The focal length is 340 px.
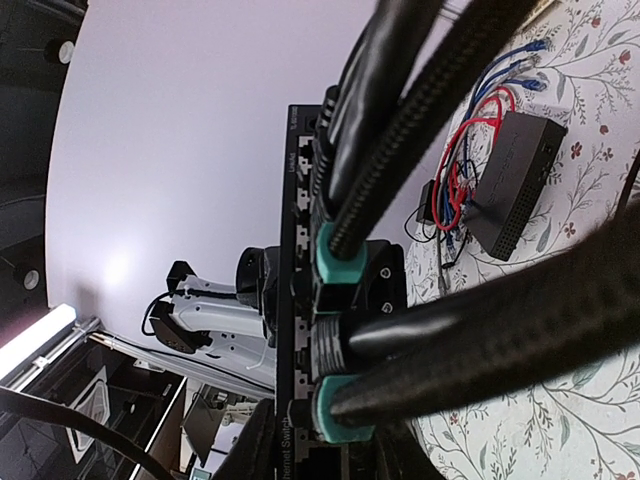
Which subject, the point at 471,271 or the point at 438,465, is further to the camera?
the point at 471,271

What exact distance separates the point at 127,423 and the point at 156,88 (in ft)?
16.837

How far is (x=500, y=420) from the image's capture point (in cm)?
25.8

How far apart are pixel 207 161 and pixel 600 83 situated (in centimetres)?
70.3

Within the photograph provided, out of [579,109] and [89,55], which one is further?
[89,55]

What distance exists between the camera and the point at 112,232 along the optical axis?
744 millimetres

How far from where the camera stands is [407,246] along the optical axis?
717 millimetres

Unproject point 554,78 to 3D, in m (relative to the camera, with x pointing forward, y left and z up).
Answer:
(0.299, -0.267, 0.183)

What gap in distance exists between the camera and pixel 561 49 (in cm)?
28.5

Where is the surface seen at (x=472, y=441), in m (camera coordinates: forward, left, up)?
(0.283, -0.154, -0.208)

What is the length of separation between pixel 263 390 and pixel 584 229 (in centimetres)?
81.9

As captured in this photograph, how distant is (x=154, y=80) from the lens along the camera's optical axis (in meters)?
0.653

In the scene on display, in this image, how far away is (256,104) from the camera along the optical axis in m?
0.674

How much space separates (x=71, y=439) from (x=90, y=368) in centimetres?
91.8

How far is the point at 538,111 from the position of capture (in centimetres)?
32.7

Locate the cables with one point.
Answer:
(440, 110)

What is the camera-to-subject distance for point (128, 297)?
78.9 centimetres

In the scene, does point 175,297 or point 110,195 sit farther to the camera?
point 110,195
